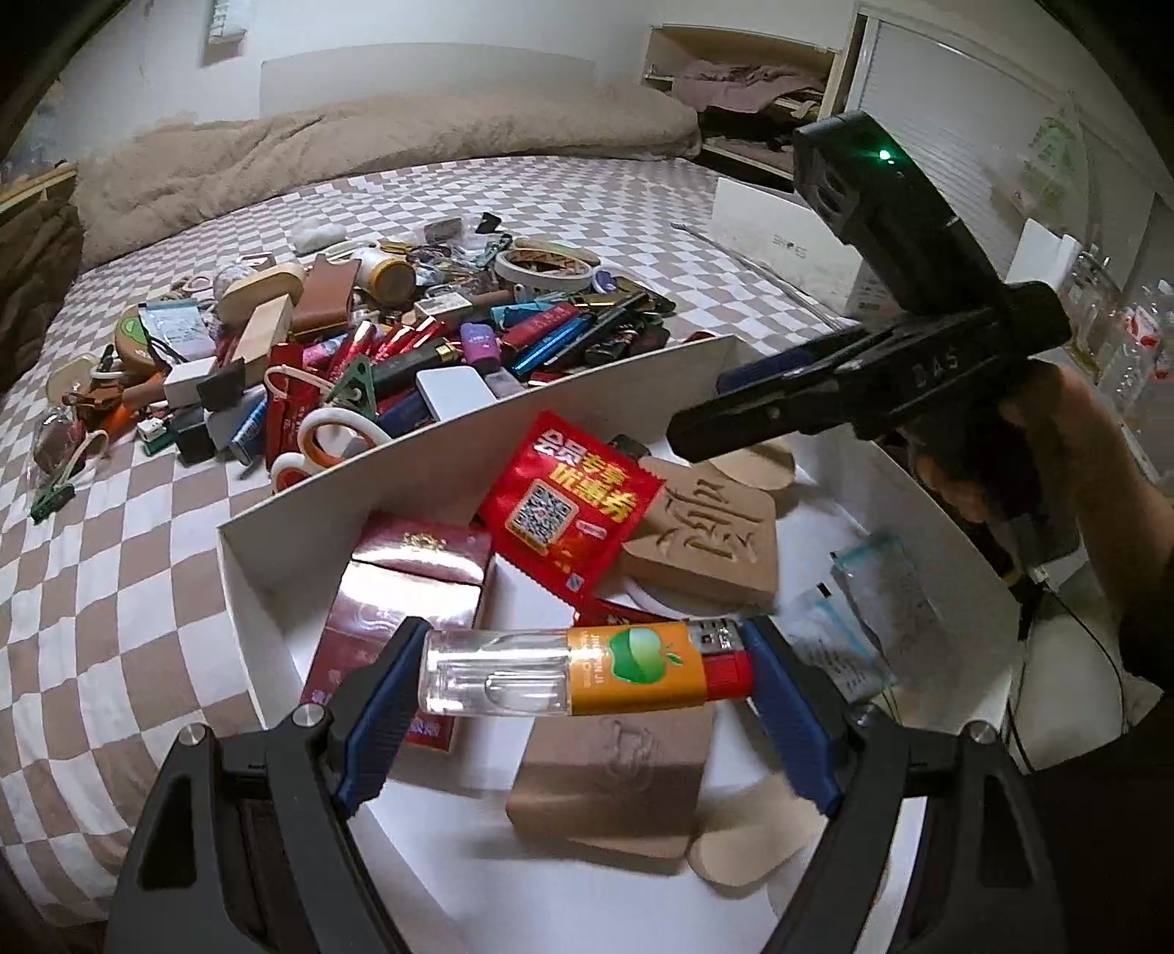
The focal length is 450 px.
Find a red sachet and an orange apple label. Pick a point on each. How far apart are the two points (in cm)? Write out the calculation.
Red sachet: at (569, 507), depth ≈ 18.9 cm
Orange apple label: at (588, 672), depth ≈ 9.9 cm
Offset in the image plane ≈ 3.8 cm
Depth offset = 18.9 - 9.9 = 9.0 cm
Distance = √(offset in the image plane² + depth offset²) = √(3.8² + 9.0²) = 9.8 cm
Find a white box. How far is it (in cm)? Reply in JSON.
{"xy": [250, 588], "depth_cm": 13.9}
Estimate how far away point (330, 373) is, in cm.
25.3
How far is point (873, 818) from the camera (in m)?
0.044
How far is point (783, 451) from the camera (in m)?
0.260
